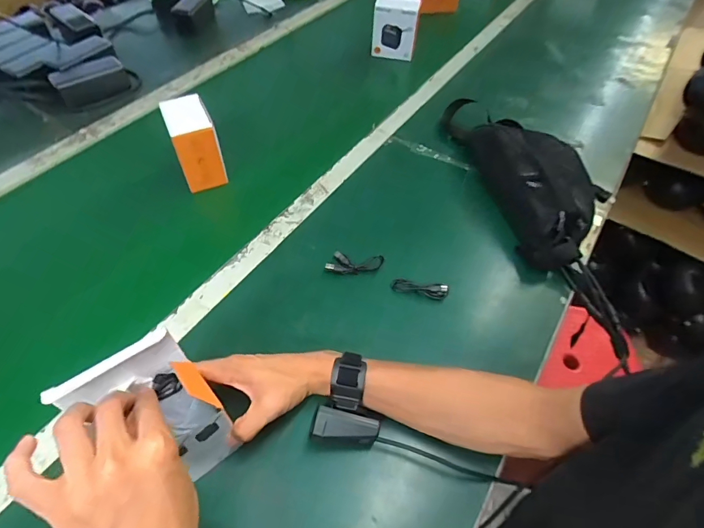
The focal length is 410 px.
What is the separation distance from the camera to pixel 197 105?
0.641 m

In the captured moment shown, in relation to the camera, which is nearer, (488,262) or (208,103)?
(488,262)

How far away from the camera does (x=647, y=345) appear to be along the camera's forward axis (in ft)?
3.578

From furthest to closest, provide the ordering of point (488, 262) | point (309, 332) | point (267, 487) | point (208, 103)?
point (208, 103), point (488, 262), point (309, 332), point (267, 487)

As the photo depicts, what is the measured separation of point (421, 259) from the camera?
60.1 centimetres

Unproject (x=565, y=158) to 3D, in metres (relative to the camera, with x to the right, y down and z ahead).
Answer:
(0.331, -0.163, 0.636)

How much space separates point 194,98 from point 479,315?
54.5 centimetres

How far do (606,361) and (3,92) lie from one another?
126.7 centimetres

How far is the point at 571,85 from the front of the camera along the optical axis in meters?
0.963

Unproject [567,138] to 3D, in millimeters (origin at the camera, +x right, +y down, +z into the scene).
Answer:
(417, -242, 794)

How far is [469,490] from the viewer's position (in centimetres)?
42.8

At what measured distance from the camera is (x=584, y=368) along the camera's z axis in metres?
0.785

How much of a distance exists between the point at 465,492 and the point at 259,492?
213 mm

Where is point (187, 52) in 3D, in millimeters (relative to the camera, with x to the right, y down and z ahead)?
(-396, -509, 989)

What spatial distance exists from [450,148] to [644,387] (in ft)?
1.680

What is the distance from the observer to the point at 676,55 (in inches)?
38.28

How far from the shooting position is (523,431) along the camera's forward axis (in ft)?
1.309

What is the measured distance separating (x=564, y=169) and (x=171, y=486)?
0.656 metres

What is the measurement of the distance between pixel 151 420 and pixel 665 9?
4.874 ft

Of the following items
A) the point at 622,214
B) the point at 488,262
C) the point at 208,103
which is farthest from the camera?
the point at 622,214

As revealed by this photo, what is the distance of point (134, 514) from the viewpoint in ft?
0.879

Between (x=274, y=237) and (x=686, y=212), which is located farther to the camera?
(x=686, y=212)

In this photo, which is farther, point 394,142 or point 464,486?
point 394,142
